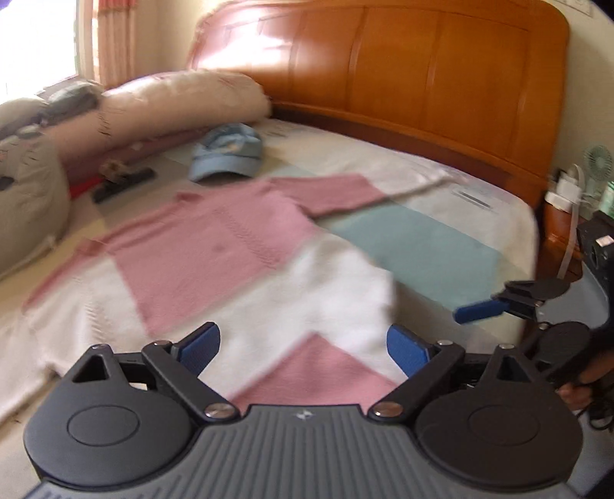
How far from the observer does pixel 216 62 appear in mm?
1143

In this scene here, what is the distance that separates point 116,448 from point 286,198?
45.2 cm

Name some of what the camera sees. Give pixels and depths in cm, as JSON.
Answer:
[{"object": "wooden headboard", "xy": [422, 77], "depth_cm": 61.7}, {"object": "black clip", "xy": [123, 179], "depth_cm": 54.5}, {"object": "blue cap", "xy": [226, 157], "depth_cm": 56.7}]

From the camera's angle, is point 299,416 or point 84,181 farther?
point 84,181

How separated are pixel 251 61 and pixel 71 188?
2.910ft

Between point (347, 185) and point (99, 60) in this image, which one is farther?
point (99, 60)

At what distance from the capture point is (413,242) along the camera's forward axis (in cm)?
40.1

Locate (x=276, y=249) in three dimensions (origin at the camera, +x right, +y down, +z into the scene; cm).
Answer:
(-3.6, -1.2, 37.2)

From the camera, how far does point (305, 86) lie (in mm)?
884

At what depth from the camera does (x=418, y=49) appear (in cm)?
58.7

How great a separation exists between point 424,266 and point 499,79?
1.894 feet

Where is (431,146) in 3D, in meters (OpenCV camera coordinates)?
(0.346, -0.305, 0.680)

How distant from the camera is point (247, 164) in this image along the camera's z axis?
58.2 centimetres

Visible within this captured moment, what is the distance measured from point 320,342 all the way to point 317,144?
62.1 cm

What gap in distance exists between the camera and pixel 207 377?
0.231m

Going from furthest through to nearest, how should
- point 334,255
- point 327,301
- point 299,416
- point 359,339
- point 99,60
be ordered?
point 99,60 → point 334,255 → point 327,301 → point 359,339 → point 299,416

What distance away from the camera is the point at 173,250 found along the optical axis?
37.2cm

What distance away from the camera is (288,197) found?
468mm
